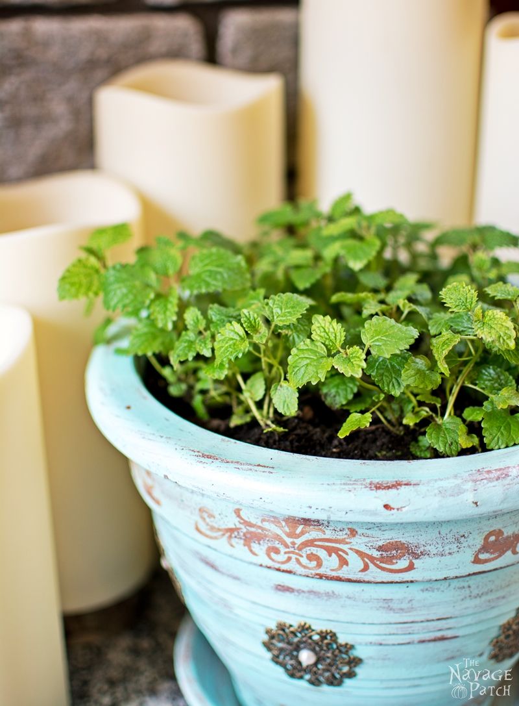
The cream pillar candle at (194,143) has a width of 13 centimetres.
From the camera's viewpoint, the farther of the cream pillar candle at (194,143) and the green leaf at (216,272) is the cream pillar candle.
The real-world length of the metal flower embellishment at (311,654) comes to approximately 5 centimetres.
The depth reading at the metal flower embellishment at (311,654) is 65 centimetres.
